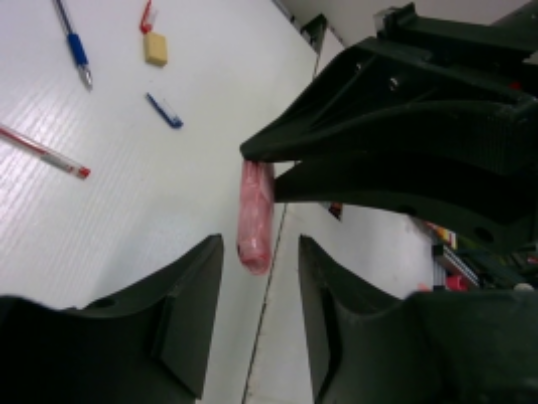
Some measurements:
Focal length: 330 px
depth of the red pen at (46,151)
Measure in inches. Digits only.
11
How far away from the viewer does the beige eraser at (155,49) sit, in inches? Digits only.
15
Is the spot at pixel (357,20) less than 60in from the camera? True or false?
true
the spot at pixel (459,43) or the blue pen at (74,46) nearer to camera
spot at pixel (459,43)
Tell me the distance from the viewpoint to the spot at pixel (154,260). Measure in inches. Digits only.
13
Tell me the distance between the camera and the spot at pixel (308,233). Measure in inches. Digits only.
20
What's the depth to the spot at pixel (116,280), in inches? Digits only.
12
